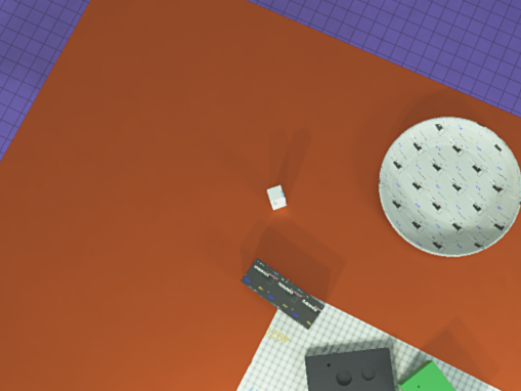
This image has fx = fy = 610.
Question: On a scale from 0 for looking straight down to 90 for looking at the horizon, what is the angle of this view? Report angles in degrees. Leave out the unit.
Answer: 15

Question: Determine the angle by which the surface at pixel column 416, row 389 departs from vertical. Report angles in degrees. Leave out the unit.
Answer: 89

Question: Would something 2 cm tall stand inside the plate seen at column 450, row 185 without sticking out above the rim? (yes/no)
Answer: yes

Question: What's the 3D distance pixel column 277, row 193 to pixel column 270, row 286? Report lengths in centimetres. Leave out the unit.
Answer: 17

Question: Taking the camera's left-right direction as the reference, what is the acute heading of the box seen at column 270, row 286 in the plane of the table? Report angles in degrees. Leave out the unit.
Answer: 37

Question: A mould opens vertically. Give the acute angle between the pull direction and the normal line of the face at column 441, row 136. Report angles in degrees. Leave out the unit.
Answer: 22

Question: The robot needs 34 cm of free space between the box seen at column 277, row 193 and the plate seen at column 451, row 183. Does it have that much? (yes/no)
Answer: no

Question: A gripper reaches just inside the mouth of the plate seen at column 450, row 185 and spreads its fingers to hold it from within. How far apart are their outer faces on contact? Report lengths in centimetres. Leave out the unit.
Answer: 27

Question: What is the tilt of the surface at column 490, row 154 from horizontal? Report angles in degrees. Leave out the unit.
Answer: 25

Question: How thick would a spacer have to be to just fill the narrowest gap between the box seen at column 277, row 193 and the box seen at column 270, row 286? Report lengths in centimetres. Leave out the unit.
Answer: 10

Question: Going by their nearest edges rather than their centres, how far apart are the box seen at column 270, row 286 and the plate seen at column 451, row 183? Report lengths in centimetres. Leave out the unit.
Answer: 20

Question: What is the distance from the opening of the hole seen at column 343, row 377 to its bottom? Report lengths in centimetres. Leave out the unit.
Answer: 1

